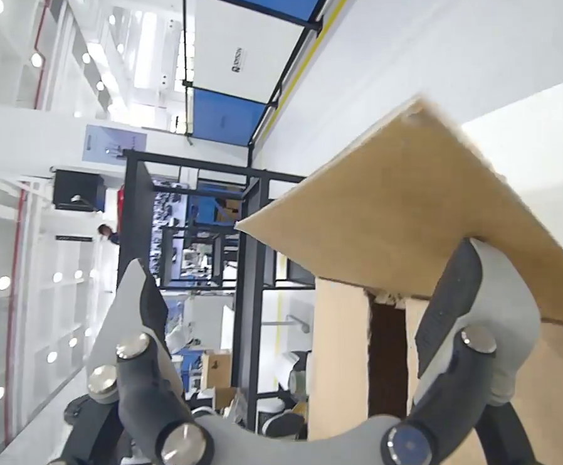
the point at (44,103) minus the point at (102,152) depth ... 0.94 m
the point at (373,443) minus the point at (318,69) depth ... -2.53 m
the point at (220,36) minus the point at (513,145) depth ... 2.50 m
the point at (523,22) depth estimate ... 0.88 m
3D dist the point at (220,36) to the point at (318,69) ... 0.99 m
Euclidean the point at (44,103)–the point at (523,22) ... 5.29 m
